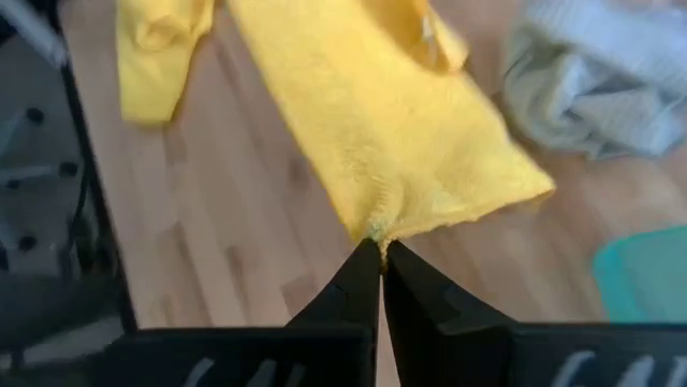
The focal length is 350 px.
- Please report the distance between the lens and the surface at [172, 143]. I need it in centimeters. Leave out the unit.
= 42.5
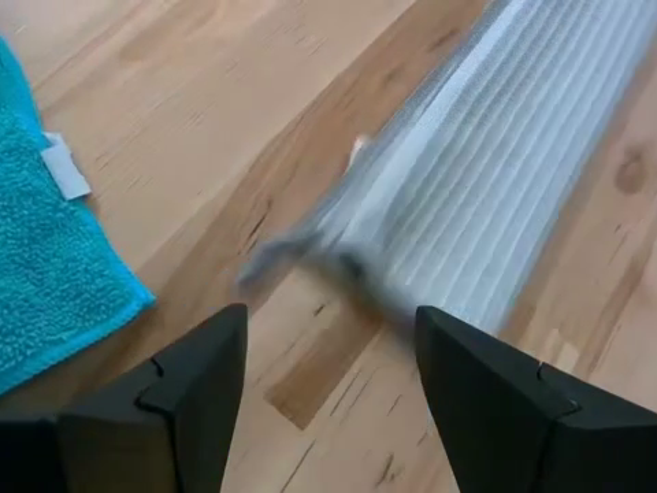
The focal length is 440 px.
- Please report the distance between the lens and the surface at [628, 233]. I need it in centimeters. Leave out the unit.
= 25.4
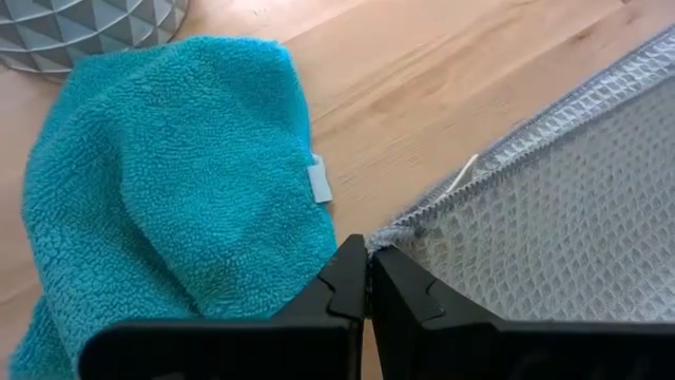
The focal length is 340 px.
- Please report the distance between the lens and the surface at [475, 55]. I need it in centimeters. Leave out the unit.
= 21.3
